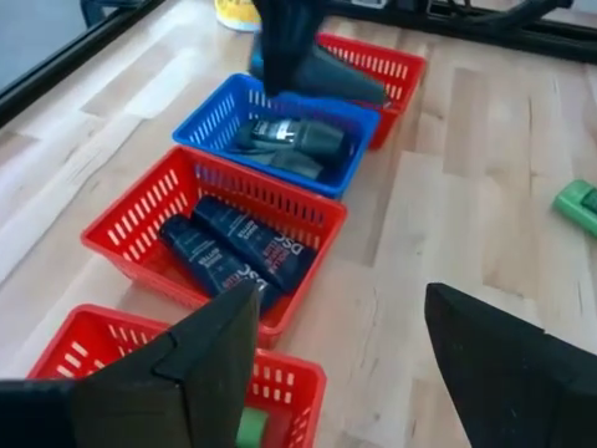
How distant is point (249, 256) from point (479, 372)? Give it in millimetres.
266mm
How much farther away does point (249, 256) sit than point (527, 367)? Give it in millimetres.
270mm
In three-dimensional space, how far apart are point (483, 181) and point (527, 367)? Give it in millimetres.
427mm
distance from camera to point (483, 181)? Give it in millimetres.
449mm
